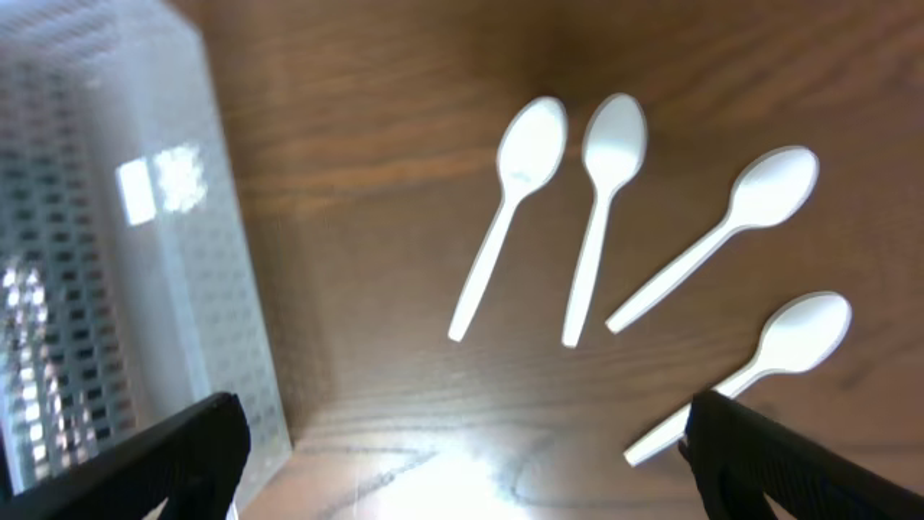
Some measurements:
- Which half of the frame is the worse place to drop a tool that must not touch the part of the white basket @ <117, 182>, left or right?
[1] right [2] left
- 2
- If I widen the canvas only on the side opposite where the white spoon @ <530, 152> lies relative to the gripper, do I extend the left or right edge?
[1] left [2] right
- 1
